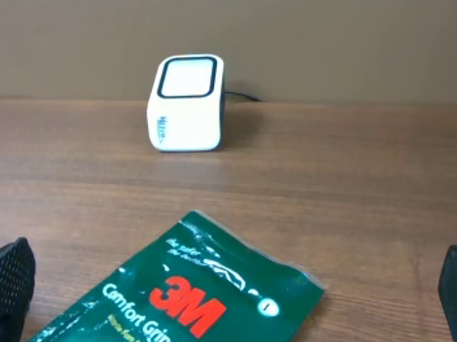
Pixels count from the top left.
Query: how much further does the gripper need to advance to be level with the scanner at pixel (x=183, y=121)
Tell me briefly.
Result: Roughly 38.2 centimetres ahead of the tips.
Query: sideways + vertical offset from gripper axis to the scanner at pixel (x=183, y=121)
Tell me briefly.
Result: Move the gripper 6.7 centimetres left and 15.1 centimetres down.
